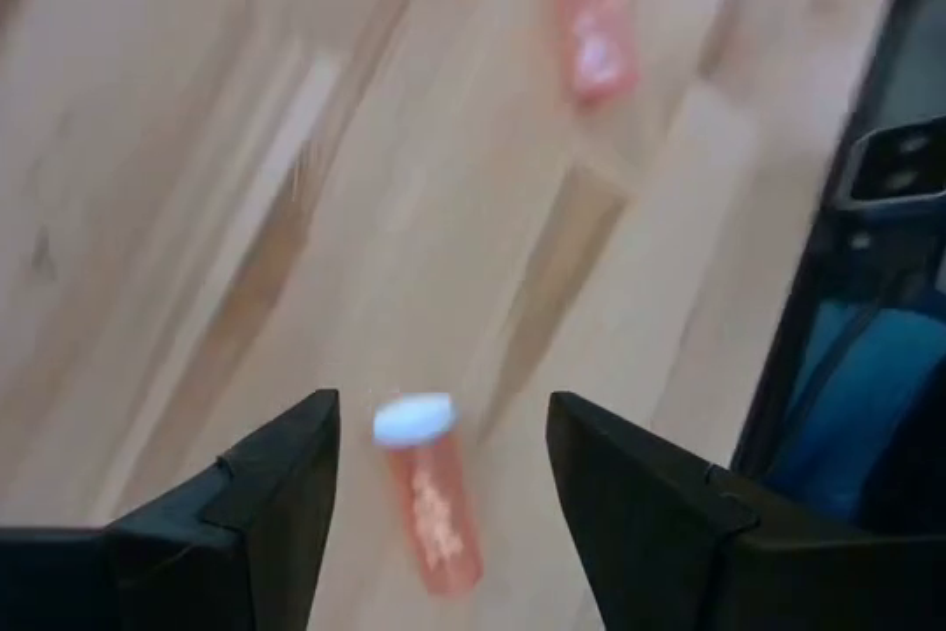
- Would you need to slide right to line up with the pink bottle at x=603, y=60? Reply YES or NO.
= YES
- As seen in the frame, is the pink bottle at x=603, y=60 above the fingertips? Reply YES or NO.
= YES
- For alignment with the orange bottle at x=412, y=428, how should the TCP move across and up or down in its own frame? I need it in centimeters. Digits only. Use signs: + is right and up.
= (-0.7, -4.6)
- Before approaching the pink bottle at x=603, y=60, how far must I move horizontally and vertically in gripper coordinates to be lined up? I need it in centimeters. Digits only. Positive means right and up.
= (7.1, 7.7)
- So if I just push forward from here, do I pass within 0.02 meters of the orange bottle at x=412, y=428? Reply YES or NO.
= NO
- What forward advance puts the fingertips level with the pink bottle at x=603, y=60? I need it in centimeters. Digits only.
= 15.7
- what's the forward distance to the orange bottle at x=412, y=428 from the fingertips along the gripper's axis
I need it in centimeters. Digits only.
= 7.3
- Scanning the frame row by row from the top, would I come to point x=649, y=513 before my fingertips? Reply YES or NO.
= NO
